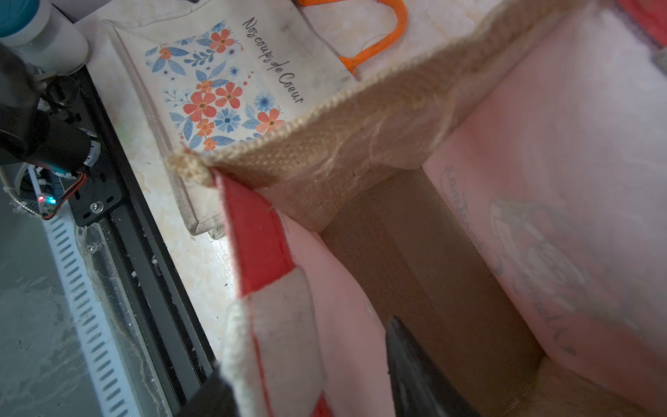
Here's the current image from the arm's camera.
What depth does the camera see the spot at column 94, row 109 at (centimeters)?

36.6 cm

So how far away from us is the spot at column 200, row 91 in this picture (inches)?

13.7 in

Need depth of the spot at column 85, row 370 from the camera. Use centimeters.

28.0 cm

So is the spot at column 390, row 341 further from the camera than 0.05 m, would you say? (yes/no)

yes

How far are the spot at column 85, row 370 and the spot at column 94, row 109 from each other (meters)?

0.343 m

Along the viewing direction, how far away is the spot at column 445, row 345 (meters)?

0.256 m

